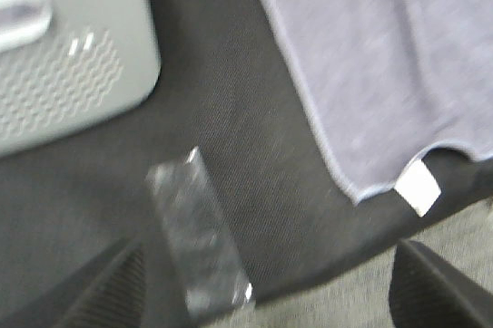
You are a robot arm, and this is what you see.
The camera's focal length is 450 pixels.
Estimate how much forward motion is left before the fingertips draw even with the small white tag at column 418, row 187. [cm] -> 24
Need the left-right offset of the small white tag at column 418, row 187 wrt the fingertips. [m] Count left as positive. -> -0.13
